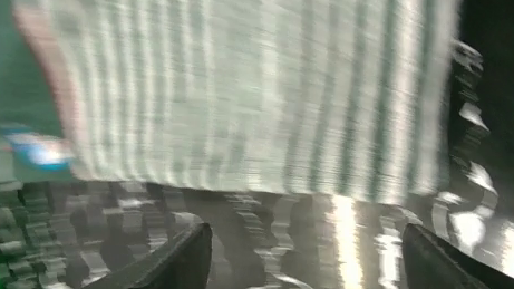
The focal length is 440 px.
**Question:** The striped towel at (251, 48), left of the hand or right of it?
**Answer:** It's left for the striped towel at (251, 48).

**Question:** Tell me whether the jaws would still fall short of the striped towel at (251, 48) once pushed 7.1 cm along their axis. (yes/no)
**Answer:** Yes.

